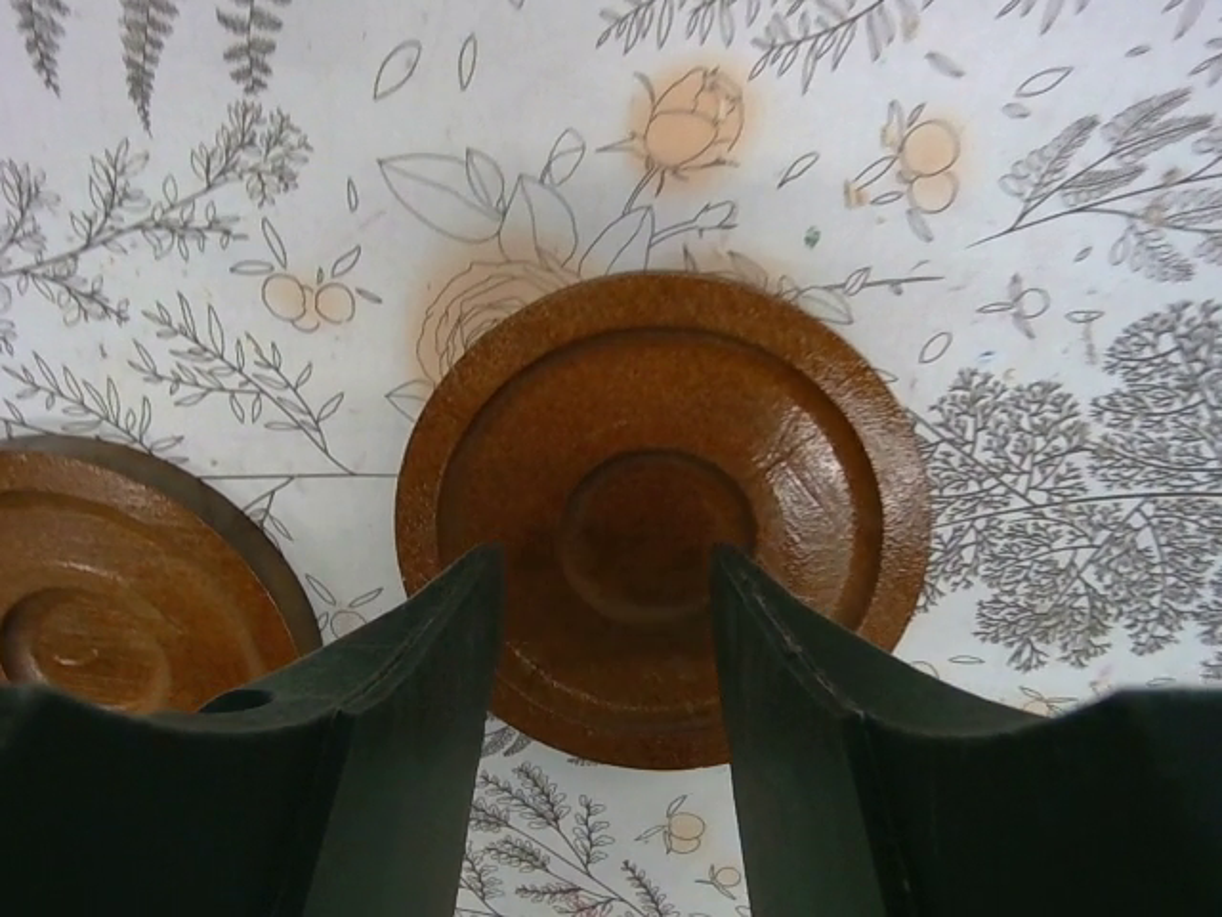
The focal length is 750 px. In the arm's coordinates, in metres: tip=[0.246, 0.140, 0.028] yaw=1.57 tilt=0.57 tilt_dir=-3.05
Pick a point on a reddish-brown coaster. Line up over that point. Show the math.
Reddish-brown coaster: at (652, 419)
Spot straight below the gripper: (608, 540)
Gap right in the picture ~ 0.009 m
Gap up in the picture ~ 0.027 m
Picture right, in the arm's axes = (cos(yaw), sin(yaw)) = (cos(1.57), sin(1.57)) = (0.001, 1.000)
Picture up, in the arm's axes = (-sin(yaw), cos(yaw)) = (-1.000, 0.001)
Move = gap right * picture right + gap up * picture up = 0.009 * (0.001, 1.000) + 0.027 * (-1.000, 0.001) = (-0.027, 0.009) m
Target = tip + move = (0.246, 0.140) + (-0.027, 0.009) = (0.219, 0.149) m
Distance to move = sqrt((-0.027)**2 + 0.009**2) = 0.028 m
Lined up before moving (within 0.02 m)? 0.028 >= 0.02, so no
